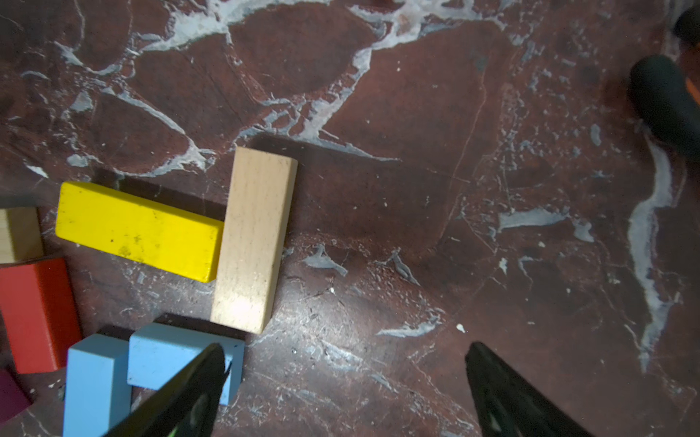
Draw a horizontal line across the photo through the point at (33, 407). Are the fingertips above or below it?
above
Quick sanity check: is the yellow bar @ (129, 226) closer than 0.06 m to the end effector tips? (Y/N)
N
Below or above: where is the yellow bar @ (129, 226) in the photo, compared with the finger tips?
above
